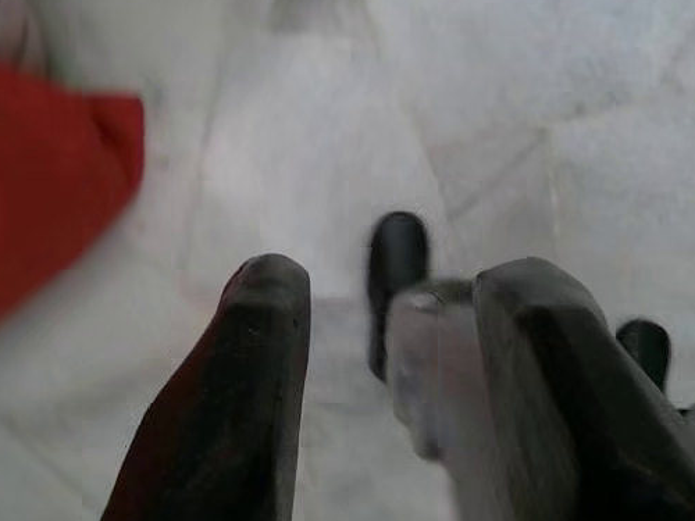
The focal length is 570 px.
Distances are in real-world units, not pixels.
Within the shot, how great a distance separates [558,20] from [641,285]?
12.54 inches

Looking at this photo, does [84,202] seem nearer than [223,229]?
Yes

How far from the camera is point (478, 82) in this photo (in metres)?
0.63

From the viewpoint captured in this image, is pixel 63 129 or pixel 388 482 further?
pixel 388 482

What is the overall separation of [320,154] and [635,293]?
39.7 cm

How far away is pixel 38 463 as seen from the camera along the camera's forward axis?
0.69m

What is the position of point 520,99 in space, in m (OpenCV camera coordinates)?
(0.196, -0.182, 0.630)

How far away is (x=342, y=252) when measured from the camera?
645mm

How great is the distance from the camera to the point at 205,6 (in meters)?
0.63

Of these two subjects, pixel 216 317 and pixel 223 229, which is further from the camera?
pixel 223 229

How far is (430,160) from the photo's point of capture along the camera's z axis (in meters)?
0.64

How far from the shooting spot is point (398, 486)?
669 mm

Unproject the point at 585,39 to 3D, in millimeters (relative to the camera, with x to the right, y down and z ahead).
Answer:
(270, -250, 627)

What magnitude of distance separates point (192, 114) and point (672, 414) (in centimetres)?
63.7

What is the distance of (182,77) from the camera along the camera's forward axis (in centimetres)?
63.3

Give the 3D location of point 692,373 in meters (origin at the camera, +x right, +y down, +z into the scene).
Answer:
(0.406, 0.132, 0.659)

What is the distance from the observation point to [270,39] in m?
0.63

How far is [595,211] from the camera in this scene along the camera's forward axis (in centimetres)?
64.0

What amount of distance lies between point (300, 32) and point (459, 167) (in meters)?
0.23

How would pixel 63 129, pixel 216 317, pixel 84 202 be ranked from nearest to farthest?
pixel 216 317, pixel 63 129, pixel 84 202

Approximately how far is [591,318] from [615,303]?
2.100 ft

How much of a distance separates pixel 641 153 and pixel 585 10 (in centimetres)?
17.4

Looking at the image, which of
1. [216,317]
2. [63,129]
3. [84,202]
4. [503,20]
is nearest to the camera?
[216,317]
